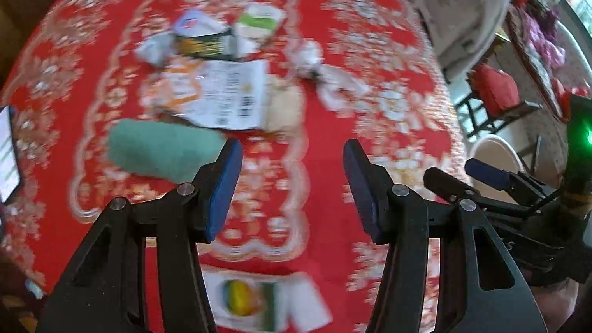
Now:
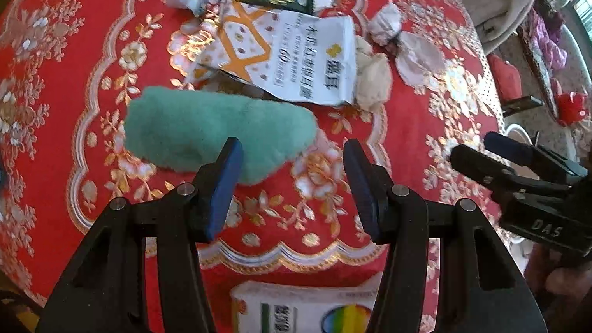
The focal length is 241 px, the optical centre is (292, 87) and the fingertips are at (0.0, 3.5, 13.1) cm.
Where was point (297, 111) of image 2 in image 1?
[208, 136]
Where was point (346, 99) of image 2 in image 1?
[255, 125]
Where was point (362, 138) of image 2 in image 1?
[278, 156]
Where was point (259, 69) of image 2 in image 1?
[190, 106]
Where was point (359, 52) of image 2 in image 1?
[269, 87]
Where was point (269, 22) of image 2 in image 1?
[203, 70]
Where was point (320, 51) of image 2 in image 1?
[236, 90]
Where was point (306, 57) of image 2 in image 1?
[224, 94]
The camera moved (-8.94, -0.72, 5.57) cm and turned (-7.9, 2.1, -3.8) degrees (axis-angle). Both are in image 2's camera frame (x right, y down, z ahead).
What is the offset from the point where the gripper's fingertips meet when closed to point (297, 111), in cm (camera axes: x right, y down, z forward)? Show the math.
In image 1: (208, 136)
Lens distortion: small
Corrected for the turn = (208, 136) rotated by (7.9, -2.1, 3.8) degrees = (197, 97)
Parallax in x = 197 - 297 = -100 px
Pixels from centre = 197 - 292 = -95 px
Depth = (focal length * move right - pixels from centre * move ahead) / parallax = (241 * (-8.94) - (-95) * 5.57) / (-100) = (-2154.54 - (-529.15)) / (-100) = -1625.39 / (-100) = 16.3 cm
Right of the camera = (x - centre x) * depth / focal length = (297 - 292) * 16.3 / 241 = 0.3 cm
Down from the camera = (y - centre y) * depth / focal length = (111 - 87) * 16.3 / 241 = 1.6 cm
Offset = (right, down, depth) - fingertips = (0.3, 1.6, 16.3) - (0.0, 3.5, 13.1) = (0.3, -1.9, 3.2) cm
Between the fingers? no
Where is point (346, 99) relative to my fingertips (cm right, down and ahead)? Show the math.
In image 1: (255, 125)
Lens distortion: small
Corrected for the turn = (255, 125) rotated by (7.9, -2.1, 3.8) degrees = (245, 89)
Parallax in x = 245 - 346 = -101 px
Pixels from centre = 245 - 292 = -47 px
Depth = (focal length * move right - pixels from centre * move ahead) / parallax = (241 * (-8.94) - (-47) * 5.57) / (-101) = (-2154.54 - (-261.79)) / (-101) = -1892.75 / (-101) = 18.7 cm
Right of the camera = (x - centre x) * depth / focal length = (346 - 292) * 18.7 / 241 = 4.2 cm
Down from the camera = (y - centre y) * depth / focal length = (99 - 87) * 18.7 / 241 = 0.9 cm
Offset = (right, down, depth) - fingertips = (4.2, 0.9, 18.7) - (0.0, 3.5, 13.1) = (4.2, -2.6, 5.6) cm
Between the fingers? no
